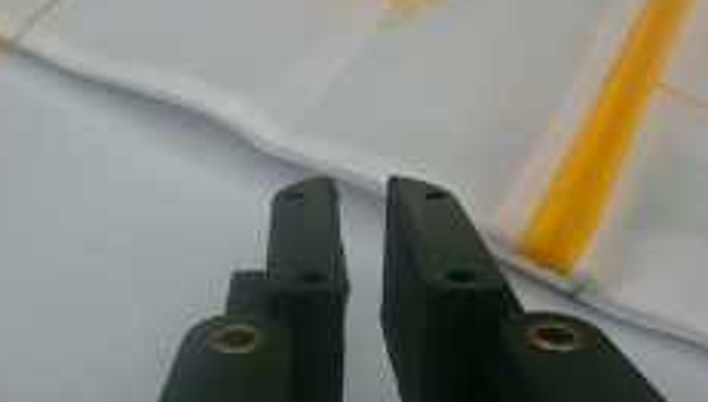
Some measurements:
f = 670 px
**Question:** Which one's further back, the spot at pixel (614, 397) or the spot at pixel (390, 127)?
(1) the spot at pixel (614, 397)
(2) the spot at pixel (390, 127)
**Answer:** (2) the spot at pixel (390, 127)

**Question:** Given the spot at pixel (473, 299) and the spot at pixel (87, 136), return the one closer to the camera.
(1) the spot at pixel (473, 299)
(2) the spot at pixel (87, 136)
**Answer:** (1) the spot at pixel (473, 299)

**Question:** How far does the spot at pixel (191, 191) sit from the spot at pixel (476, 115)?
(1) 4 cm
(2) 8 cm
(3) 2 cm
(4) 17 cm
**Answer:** (2) 8 cm

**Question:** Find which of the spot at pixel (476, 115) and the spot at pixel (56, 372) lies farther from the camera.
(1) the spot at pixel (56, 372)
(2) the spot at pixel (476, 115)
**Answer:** (2) the spot at pixel (476, 115)

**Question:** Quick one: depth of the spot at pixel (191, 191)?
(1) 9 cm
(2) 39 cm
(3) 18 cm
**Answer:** (3) 18 cm

